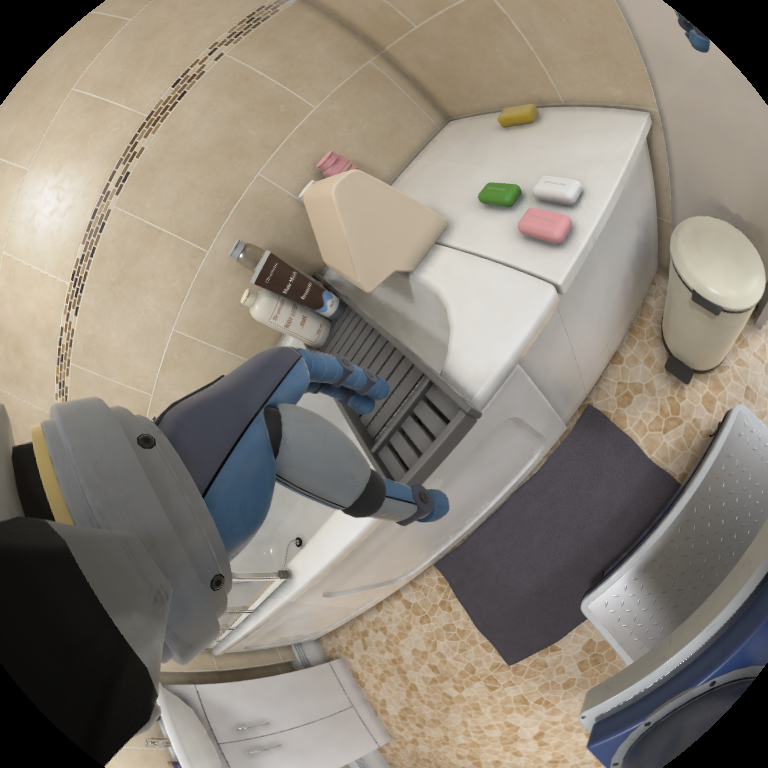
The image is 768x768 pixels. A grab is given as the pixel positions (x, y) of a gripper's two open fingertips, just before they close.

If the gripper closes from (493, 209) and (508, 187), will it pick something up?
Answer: Yes

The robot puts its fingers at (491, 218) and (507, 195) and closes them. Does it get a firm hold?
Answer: No

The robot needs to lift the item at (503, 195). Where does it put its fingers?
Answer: [[504, 213], [522, 186]]

